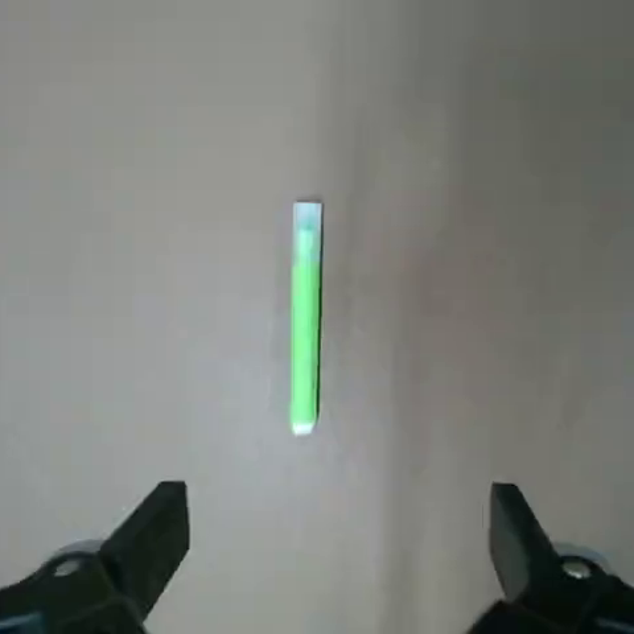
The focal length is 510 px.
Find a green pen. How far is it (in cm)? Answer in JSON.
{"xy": [304, 318], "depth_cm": 29.4}
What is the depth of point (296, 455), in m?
0.313
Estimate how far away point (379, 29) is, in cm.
26.7
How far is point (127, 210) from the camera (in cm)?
29.0
